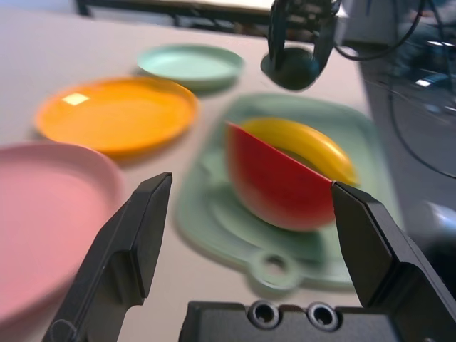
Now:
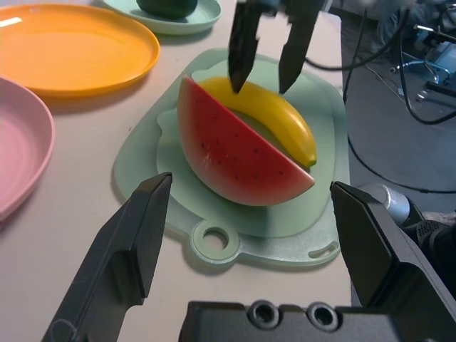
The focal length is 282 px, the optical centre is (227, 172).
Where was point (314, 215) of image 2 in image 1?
hidden
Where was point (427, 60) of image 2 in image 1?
[451, 73]
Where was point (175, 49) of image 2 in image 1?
[209, 101]
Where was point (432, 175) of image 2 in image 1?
out of view
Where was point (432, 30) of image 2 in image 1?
[451, 44]
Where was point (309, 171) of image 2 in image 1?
hidden
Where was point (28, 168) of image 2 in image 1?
[104, 217]
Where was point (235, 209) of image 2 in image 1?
[288, 236]
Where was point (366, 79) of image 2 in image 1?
[390, 101]
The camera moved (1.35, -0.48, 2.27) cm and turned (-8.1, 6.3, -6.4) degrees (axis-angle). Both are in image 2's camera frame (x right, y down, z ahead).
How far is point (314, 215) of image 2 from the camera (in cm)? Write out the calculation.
Same point in image 1: hidden, so can't triangulate
Depth ~ 22.3 cm
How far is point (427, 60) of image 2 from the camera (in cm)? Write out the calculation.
Same point in image 1: (451, 73)
Lens distortion: small
Corrected for the turn = (451, 73) rotated by (8.1, -6.3, 6.4) degrees = (426, 60)
Shift in x = 426 - 427 = -1 px, too small to triangulate
Depth ~ 261.3 cm
